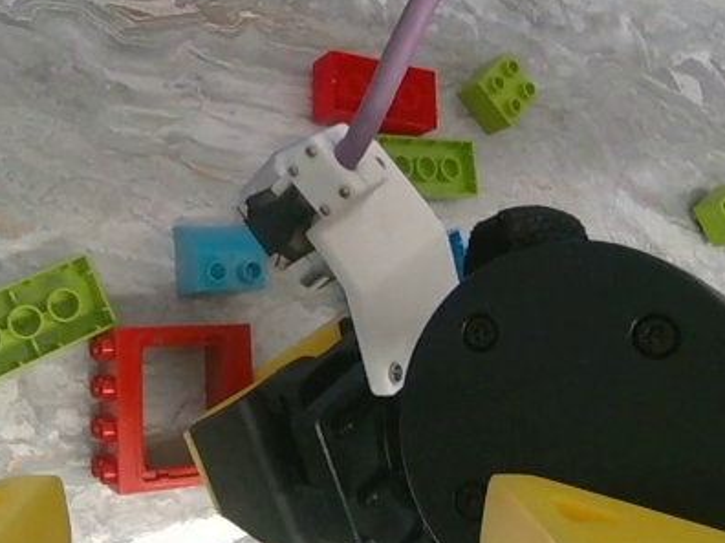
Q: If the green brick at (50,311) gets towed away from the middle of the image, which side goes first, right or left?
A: left
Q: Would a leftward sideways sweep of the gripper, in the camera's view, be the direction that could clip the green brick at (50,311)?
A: yes
